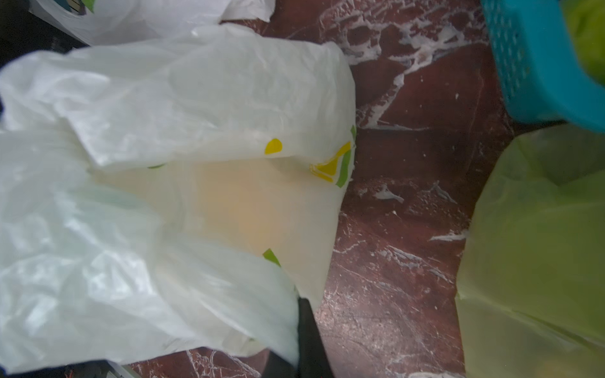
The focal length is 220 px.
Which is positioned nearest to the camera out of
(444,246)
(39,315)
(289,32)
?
(39,315)

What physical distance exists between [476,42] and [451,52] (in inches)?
0.77

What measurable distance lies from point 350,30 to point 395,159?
0.140 m

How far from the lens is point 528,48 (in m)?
0.099

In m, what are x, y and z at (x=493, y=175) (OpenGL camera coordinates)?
(0.144, 0.010, -0.169)

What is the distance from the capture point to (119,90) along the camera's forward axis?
5.9 centimetres

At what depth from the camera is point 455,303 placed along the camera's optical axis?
172 mm

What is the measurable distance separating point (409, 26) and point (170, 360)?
46.0cm

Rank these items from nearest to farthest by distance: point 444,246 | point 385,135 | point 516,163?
point 516,163
point 444,246
point 385,135

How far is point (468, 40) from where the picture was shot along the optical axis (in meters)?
0.196

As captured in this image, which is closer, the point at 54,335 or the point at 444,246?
the point at 54,335

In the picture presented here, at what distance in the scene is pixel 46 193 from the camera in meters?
0.056

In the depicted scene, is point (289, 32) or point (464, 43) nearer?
point (464, 43)

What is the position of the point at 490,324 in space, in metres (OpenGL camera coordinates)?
(0.126, -0.085, -0.151)

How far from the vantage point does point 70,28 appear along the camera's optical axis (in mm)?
285

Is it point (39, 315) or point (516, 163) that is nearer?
point (39, 315)

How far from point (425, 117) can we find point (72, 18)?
17.82 inches

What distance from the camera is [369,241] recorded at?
0.212m

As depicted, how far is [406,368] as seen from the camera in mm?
195

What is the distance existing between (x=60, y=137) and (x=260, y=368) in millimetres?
267

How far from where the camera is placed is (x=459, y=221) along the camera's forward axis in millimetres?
190

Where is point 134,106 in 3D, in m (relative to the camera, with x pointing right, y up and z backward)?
(-0.049, 0.022, -0.060)

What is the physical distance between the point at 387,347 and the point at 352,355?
0.034 metres
